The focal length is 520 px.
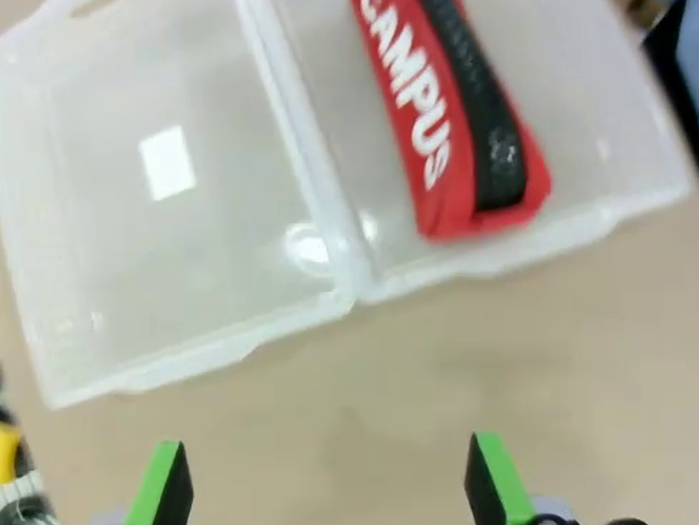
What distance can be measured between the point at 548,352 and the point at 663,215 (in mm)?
136

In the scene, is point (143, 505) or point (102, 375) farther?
point (102, 375)

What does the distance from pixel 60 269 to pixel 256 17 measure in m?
0.23

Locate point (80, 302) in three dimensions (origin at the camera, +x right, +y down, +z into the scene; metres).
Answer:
(-0.202, 0.028, 0.355)

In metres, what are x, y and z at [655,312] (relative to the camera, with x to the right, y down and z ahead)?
(0.222, 0.032, 0.331)

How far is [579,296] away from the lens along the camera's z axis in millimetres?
338

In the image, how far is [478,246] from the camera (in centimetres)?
32.6

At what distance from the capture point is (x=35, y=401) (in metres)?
0.37

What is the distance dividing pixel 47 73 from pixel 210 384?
299 mm

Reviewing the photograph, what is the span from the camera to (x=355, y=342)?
0.35 meters

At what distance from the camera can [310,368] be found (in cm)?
35.2

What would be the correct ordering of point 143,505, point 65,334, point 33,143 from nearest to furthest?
point 143,505
point 65,334
point 33,143

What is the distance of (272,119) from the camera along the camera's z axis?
0.36 metres

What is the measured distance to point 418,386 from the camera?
13.55 inches

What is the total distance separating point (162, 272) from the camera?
1.199 feet

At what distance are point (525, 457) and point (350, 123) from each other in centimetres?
26.4

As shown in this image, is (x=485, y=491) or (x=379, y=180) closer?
(x=485, y=491)

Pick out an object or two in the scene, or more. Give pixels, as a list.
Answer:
- pouch (442,99)
